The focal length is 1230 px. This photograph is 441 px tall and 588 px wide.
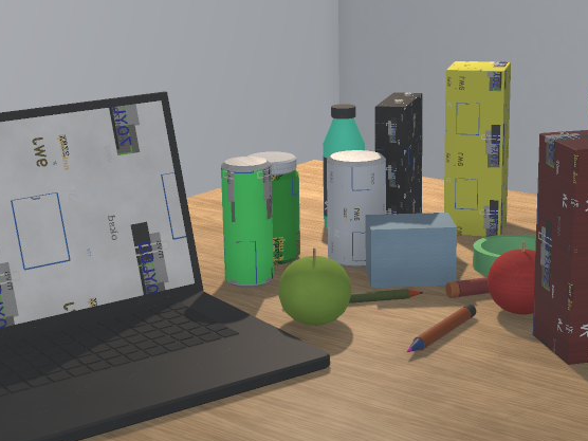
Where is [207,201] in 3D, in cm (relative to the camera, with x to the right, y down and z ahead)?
(-11.7, -2.6, 167.4)

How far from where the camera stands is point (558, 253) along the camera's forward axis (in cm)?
109.1

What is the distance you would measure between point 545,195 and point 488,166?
1.155 feet

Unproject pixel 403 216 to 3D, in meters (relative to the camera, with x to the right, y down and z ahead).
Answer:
(0.119, -0.005, 1.339)

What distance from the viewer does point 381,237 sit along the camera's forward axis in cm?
129.3

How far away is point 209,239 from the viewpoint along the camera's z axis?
149.6cm

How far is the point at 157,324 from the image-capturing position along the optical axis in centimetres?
117.7

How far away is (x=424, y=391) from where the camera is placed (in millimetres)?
1042

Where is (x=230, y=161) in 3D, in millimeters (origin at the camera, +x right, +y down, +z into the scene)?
(-68, -63, 1302)

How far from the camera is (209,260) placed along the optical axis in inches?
55.63

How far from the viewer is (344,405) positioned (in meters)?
1.018

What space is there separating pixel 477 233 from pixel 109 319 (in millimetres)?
503

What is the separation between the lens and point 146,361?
1.089 metres

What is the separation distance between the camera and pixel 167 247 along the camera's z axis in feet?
4.115
